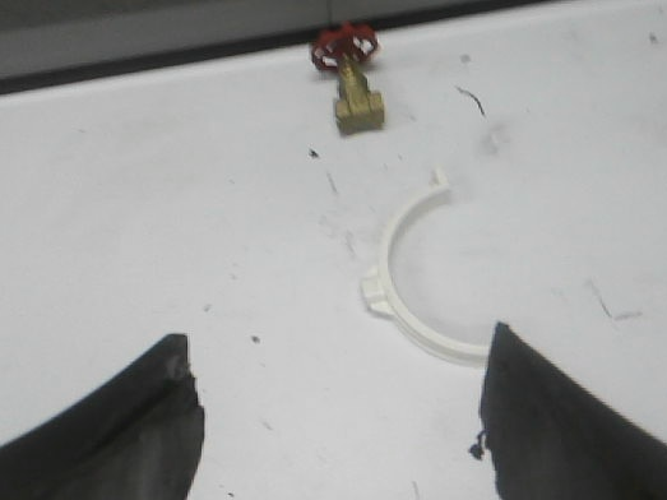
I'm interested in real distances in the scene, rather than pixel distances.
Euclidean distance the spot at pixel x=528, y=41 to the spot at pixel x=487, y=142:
10.8 centimetres.
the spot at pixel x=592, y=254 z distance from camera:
38.7 centimetres.
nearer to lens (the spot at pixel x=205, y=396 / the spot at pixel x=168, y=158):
The spot at pixel x=205, y=396.
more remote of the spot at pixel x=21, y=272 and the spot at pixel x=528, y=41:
The spot at pixel x=528, y=41.
